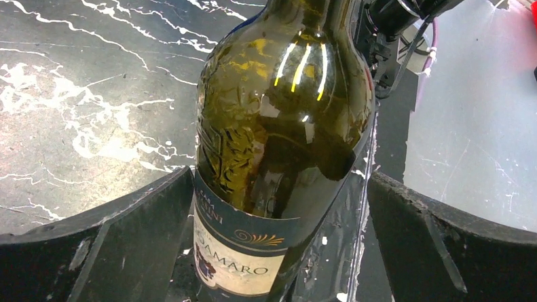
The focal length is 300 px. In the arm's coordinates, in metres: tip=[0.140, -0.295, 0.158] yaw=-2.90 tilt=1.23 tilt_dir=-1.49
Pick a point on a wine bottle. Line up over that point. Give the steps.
Wine bottle: pixel (286, 88)
Spot straight below the gripper: (277, 176)
Error right in the image ≈ -0.025 m, ignoring height (the point only appears right of the landing spot because of the viewpoint)
Error up in the image ≈ 0.011 m
Image right, in the arm's axes = (cos(yaw), sin(yaw)) = (cos(-2.90), sin(-2.90)) = (-0.971, -0.239)
Image up, in the arm's axes = (-sin(yaw), cos(yaw)) = (0.239, -0.971)
Move = error right × image right + error up × image up = -0.025 × (-0.971, -0.239) + 0.011 × (0.239, -0.971) = (0.027, -0.005) m
Target = tip + move = (0.140, -0.295) + (0.027, -0.005) = (0.167, -0.300) m
Distance to move = √(0.027² + (-0.005)²) = 0.027 m
Lined up before the move (within 0.02 m)? 0.027 ≥ 0.02, so no
